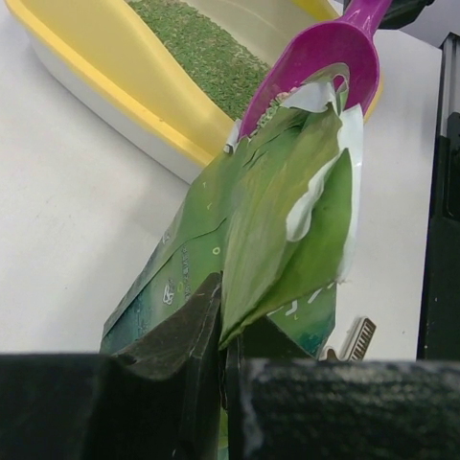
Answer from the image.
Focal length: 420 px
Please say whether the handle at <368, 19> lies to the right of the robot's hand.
Yes.
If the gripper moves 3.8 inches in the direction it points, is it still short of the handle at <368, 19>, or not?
Yes.
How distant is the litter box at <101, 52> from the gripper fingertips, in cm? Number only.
28.8
